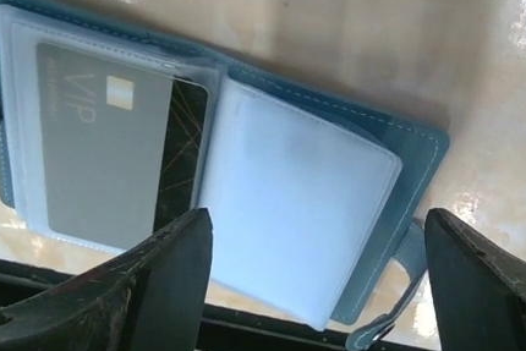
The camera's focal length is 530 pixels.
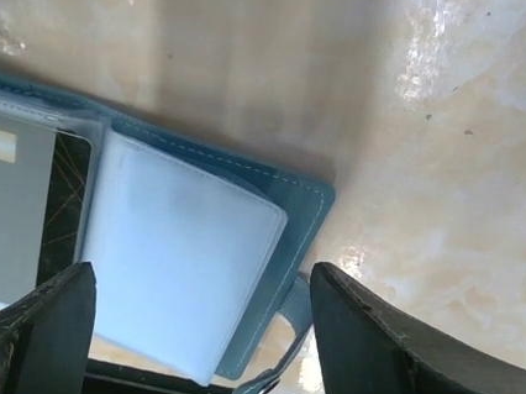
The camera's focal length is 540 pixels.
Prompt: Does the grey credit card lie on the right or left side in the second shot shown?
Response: left

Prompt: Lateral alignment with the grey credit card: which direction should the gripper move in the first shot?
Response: left

